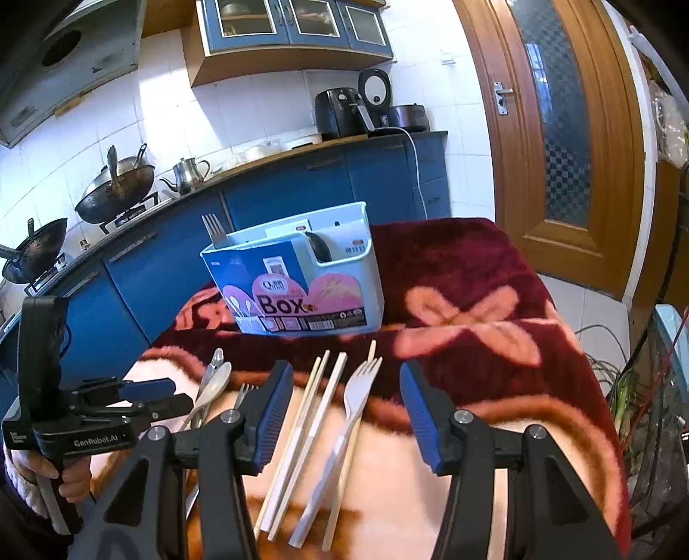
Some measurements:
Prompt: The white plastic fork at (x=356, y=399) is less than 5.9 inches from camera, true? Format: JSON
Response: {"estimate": false}

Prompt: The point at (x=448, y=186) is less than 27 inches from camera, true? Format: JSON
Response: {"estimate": false}

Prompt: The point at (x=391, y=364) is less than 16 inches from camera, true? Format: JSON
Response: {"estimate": true}

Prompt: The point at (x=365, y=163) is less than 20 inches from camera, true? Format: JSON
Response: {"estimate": false}

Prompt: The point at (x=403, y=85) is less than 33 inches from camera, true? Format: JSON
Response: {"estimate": false}

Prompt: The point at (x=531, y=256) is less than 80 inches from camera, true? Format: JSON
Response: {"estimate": true}

